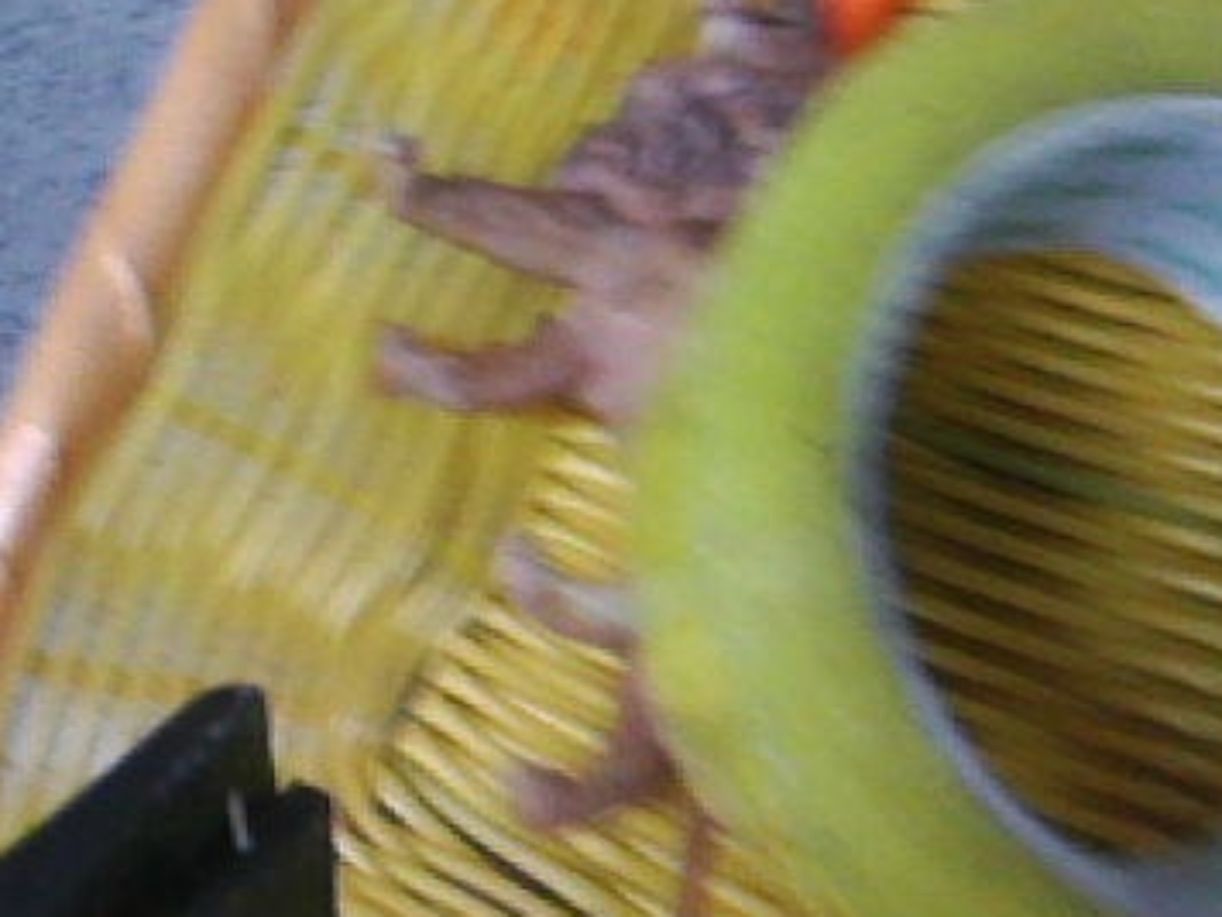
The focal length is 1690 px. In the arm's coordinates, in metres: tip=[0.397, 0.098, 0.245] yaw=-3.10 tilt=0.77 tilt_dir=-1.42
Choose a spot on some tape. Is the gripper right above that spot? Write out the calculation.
Tape: at (804, 582)
Where the gripper would land: (845, 861)
Gap right in the image ≈ -0.002 m
Gap up in the image ≈ 0.025 m
Image right, in the arm's axes = (cos(yaw), sin(yaw)) = (cos(-3.10), sin(-3.10)) = (-0.999, -0.042)
Image up, in the arm's axes = (-sin(yaw), cos(yaw)) = (0.042, -0.999)
Move = gap right · image right + gap up · image up = -0.002 · (-0.999, -0.042) + 0.025 · (0.042, -0.999) = (0.003, -0.025) m
Goal = tip + move = (0.397, 0.098) + (0.003, -0.025) = (0.400, 0.073) m
Distance to move = √(0.003² + (-0.025)²) = 0.025 m
Lined up (within 0.02 m)? 0.025 ≥ 0.02, so no
